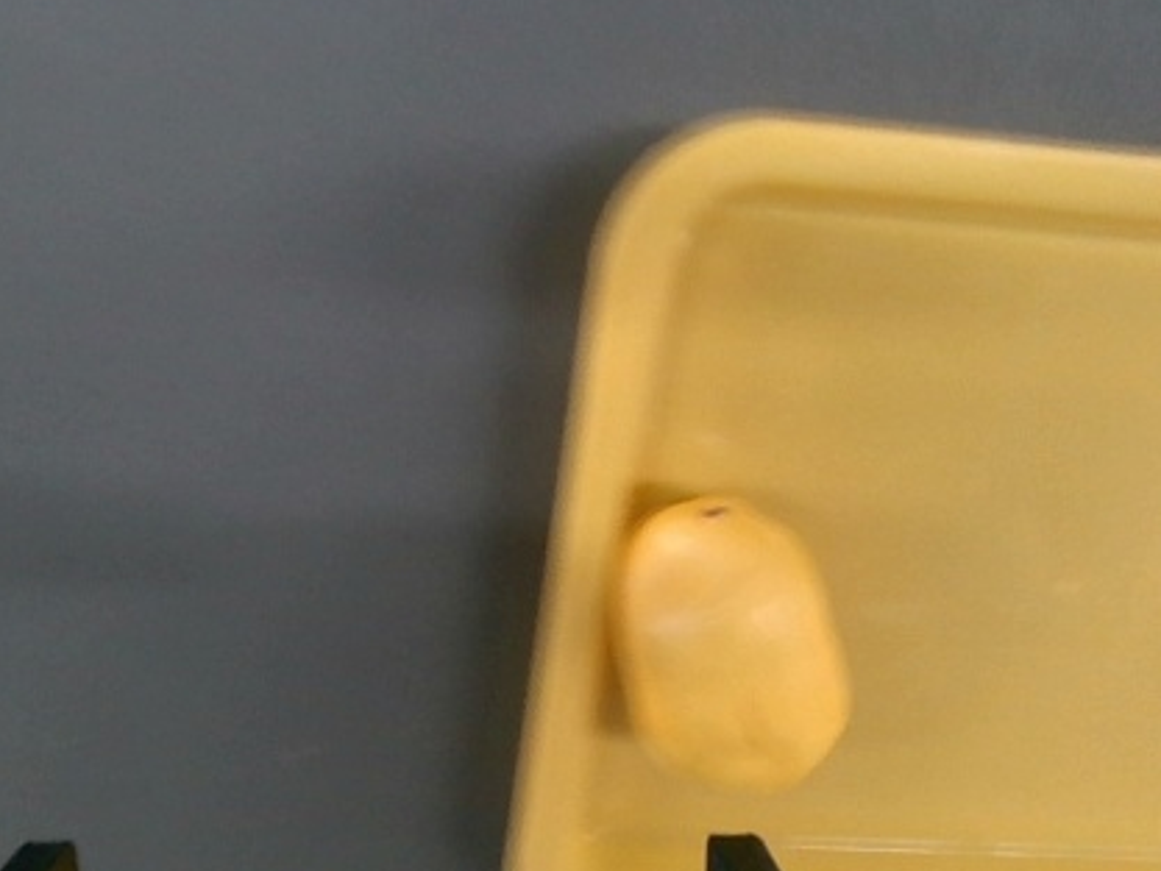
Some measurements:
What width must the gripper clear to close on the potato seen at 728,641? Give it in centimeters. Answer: Roughly 5.9 centimeters.
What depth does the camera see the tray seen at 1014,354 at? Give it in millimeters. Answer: Its depth is about 296 millimeters.
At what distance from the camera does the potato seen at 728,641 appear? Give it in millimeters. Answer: Its depth is about 277 millimeters.
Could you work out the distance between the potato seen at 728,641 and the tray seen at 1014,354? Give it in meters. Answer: It comes to 0.115 meters.
